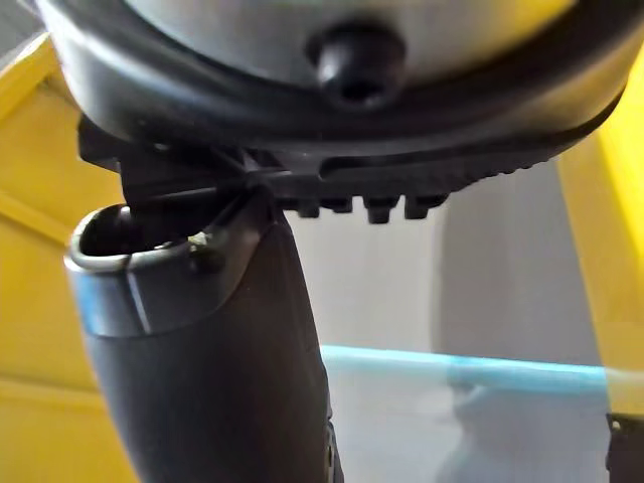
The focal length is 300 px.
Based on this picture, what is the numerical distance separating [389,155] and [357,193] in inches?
0.58

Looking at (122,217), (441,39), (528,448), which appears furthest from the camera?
(528,448)

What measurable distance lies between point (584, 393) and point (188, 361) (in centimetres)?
18.7

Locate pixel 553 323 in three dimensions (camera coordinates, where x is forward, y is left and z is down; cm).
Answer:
(16.5, -12.3, 4.1)

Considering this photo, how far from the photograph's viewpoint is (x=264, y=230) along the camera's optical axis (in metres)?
0.07

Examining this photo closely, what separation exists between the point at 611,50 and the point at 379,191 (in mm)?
46

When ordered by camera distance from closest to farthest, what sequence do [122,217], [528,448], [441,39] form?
[441,39]
[122,217]
[528,448]

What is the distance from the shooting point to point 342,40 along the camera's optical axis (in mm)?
42

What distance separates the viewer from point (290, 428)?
2.85 inches

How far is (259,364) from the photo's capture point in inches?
2.48

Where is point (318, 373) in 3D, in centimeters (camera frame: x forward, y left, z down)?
(8.5, 0.3, 3.5)

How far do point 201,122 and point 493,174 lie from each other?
6.1 cm

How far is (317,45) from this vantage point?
4.3cm

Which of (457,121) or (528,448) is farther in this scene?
(528,448)

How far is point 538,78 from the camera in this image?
0.156 feet

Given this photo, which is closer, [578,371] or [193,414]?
[193,414]

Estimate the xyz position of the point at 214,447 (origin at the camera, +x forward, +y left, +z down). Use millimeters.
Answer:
(62, 23, 41)

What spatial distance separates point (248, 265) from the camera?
62mm

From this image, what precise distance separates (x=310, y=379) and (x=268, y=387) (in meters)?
0.02

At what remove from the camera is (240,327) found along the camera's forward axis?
59mm

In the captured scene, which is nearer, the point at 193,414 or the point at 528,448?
the point at 193,414

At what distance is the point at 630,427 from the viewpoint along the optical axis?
114 mm
